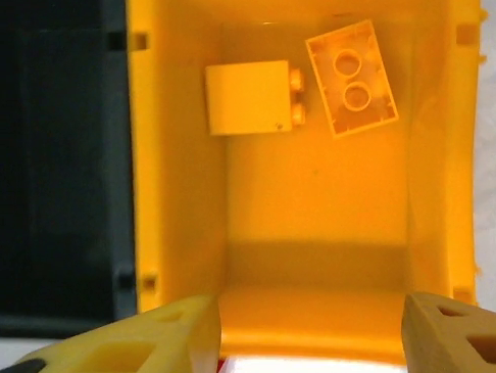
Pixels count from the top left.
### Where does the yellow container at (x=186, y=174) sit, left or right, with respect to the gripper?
Left

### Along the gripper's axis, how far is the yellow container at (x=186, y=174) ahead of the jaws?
Approx. 81 mm

